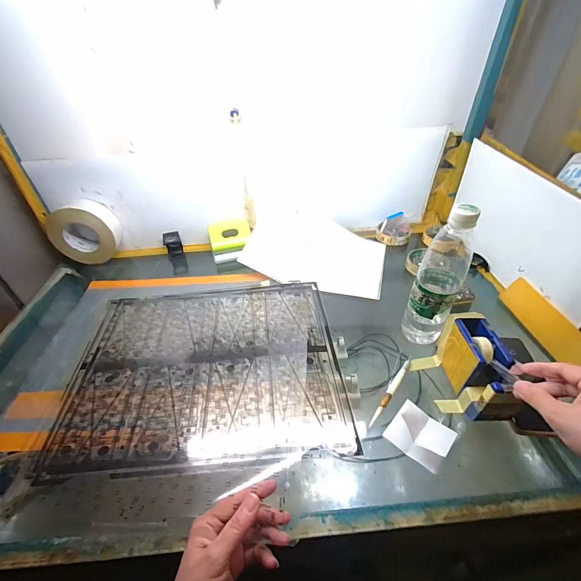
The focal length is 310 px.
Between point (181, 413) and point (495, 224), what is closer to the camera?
point (181, 413)

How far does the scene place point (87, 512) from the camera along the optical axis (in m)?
0.322

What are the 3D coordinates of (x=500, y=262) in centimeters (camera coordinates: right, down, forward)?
(42.3, -5.3, 65.1)

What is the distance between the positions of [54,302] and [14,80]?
0.450 m

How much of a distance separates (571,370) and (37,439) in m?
0.659

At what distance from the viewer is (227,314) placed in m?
0.591

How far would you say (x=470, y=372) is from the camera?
41.2 cm

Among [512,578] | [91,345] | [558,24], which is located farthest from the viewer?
[512,578]

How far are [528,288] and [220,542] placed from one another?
2.050 ft

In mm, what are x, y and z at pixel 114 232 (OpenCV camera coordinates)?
(-429, -138, 735)

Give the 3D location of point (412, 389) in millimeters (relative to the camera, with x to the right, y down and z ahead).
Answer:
(247, 204, 630)

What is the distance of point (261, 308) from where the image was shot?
0.605 m

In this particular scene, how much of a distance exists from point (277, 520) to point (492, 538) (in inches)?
39.26

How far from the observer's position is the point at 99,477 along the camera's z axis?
35.6cm

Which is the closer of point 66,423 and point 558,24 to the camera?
point 66,423

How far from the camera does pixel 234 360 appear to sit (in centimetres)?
50.4

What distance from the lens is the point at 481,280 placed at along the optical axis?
692 mm

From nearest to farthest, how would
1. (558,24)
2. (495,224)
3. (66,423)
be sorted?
(66,423) < (495,224) < (558,24)

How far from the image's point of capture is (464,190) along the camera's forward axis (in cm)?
76.7

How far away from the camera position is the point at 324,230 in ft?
2.436

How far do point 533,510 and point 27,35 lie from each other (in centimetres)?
107.9

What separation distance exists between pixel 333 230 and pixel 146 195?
47.4 centimetres

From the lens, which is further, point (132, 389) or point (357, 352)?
point (357, 352)
